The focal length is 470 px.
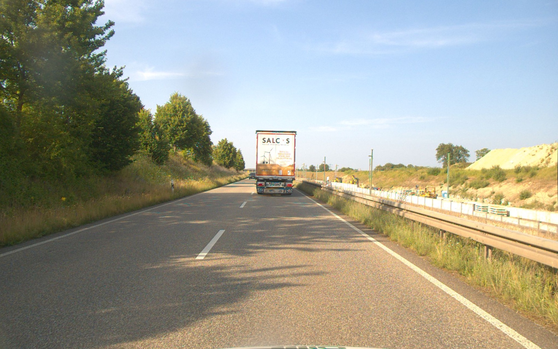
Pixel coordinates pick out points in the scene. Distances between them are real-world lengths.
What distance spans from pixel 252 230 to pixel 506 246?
688 centimetres

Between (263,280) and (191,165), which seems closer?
(263,280)

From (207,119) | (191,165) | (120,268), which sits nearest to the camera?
(120,268)

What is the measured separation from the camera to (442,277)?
23.1 ft

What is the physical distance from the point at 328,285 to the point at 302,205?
1561 cm

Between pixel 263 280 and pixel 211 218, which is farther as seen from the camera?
pixel 211 218

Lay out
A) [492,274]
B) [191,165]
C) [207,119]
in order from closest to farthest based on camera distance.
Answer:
[492,274], [191,165], [207,119]

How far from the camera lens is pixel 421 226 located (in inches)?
419

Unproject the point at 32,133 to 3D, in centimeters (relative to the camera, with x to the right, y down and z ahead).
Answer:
(-1214, -175, 2266)

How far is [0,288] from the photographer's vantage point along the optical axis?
622 centimetres

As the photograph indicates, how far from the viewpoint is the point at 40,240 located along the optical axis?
10569mm

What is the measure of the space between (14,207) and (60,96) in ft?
26.8

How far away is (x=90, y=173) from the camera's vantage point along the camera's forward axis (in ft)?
78.3

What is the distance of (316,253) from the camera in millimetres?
8952

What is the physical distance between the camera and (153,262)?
7.91m

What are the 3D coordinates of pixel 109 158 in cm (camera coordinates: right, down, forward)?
(-1032, -75, 2781)

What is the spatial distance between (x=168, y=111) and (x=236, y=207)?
41.9 meters

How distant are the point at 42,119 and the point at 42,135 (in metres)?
0.77

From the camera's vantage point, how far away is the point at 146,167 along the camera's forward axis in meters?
37.4

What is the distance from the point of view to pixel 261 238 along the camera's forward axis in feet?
36.0

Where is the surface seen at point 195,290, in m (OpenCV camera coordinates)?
(-1.13, 1.45, 6.03)

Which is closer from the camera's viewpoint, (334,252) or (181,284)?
(181,284)

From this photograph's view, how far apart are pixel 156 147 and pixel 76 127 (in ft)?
60.6
